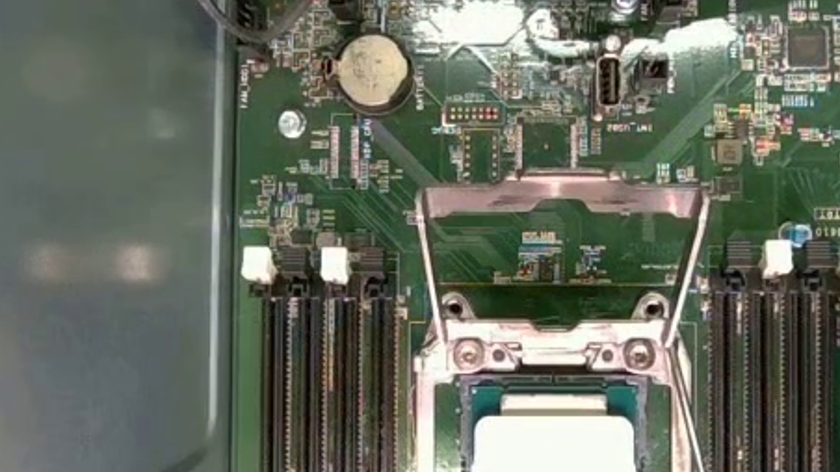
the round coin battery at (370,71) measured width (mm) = 23
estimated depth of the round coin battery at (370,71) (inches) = 8.0
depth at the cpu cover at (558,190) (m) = 0.205
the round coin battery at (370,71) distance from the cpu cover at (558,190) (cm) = 6.2
